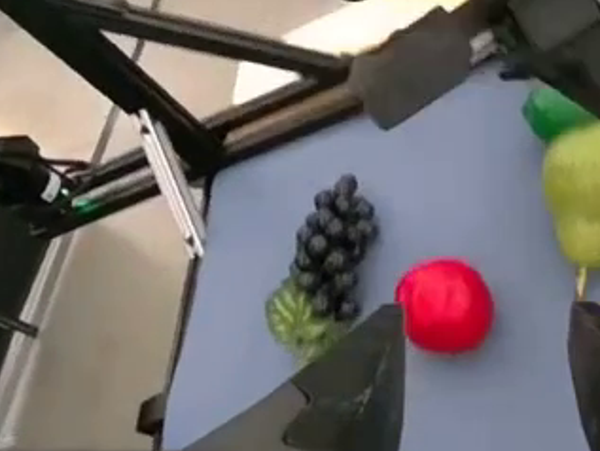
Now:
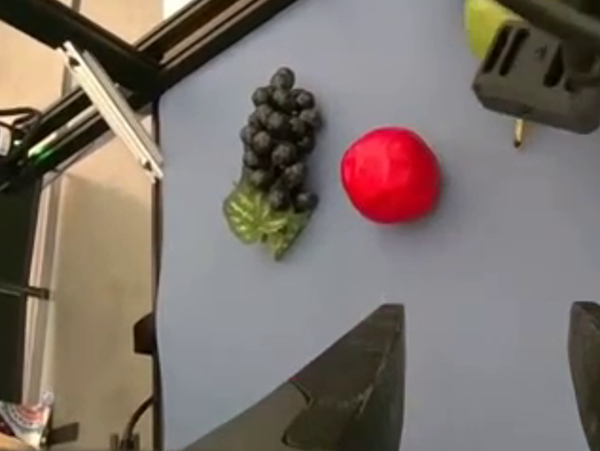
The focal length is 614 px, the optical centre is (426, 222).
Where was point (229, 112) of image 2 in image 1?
[283, 206]
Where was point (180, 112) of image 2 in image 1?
[233, 194]
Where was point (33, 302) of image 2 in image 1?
[18, 337]
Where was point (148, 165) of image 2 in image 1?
[190, 240]
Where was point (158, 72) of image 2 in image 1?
[219, 152]
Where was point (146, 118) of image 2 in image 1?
[198, 193]
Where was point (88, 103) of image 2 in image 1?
[142, 167]
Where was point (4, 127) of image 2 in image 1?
[56, 175]
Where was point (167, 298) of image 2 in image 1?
[180, 377]
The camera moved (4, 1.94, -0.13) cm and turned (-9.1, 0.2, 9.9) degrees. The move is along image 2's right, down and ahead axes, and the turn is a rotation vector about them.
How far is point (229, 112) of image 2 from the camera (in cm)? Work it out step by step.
Match in image 1: (283, 206)
Lens distortion: small
With the camera's turn undone = (283, 206) rotated by (9.1, -0.2, -9.9) degrees = (270, 133)
Parallax in x = 270 - 229 = 41 px
Pixels from centre = 270 - 426 = -156 px
Depth = (focal length * move right - pixels from centre * move ahead) / parallax = (614 * 4 - (-156) * (-0.13)) / 41 = (2456 - 20.28) / 41 = 2435.72 / 41 = 59.4 cm
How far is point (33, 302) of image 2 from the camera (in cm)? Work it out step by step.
Match in image 1: (18, 337)
Lens distortion: small
With the camera's turn undone = (18, 337) rotated by (9.1, -0.2, -9.9) degrees = (42, 305)
Parallax in x = 42 - 33 = 9 px, too small to triangulate
Estimated depth ~ 217.3 cm
